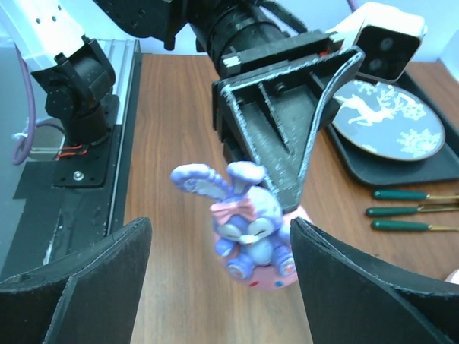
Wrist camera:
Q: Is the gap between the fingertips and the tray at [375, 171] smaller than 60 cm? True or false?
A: True
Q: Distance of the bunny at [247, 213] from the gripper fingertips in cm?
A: 1.6 cm
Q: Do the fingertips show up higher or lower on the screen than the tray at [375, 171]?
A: Lower
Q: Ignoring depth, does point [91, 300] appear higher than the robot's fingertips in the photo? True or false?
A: False
